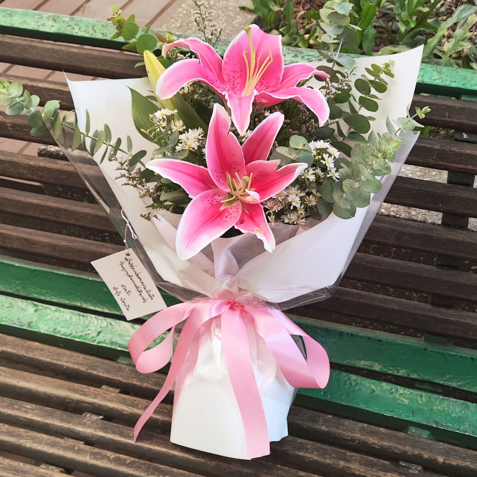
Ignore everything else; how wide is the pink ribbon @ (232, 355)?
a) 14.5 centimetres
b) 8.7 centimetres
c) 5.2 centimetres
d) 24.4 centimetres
d
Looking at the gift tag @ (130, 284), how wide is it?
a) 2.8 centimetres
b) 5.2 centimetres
b
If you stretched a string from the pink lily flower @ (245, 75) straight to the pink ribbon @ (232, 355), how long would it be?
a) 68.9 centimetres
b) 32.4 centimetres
b
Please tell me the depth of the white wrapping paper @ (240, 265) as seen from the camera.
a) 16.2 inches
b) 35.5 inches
b
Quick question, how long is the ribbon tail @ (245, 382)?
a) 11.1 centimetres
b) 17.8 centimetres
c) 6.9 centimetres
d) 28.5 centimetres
b
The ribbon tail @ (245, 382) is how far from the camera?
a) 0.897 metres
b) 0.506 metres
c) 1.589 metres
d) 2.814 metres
a
